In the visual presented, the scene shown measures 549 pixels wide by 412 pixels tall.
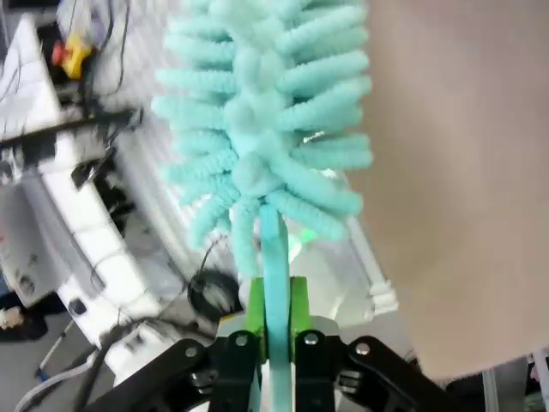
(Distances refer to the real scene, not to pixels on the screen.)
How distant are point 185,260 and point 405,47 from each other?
2.030 ft

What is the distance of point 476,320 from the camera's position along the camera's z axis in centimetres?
33.0

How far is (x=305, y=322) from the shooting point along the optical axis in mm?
108

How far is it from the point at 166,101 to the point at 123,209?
653mm

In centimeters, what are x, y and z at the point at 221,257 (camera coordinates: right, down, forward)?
(-11.2, 9.6, 64.7)

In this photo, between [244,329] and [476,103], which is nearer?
[244,329]

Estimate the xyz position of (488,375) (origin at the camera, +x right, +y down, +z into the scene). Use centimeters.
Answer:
(82.9, 63.5, 87.8)

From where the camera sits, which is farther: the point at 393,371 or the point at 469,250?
the point at 469,250

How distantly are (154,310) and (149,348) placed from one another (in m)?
0.143

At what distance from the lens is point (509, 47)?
0.215m

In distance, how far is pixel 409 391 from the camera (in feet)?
0.239

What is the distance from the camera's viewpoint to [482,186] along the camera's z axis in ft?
0.918

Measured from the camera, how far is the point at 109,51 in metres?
0.571

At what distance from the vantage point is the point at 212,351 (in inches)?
3.81

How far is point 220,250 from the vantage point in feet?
2.105

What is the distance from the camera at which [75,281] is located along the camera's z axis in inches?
30.39

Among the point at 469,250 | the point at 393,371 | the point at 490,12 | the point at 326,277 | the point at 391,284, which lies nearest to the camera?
the point at 393,371

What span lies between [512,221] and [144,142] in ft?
2.201

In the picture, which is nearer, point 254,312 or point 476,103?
point 254,312

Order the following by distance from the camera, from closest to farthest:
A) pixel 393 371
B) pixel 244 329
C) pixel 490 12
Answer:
pixel 393 371
pixel 244 329
pixel 490 12

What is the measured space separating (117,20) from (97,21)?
7.6cm

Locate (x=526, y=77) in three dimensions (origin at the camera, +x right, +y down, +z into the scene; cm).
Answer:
(25.5, -13.6, 21.8)

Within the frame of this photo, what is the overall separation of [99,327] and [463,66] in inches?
42.52
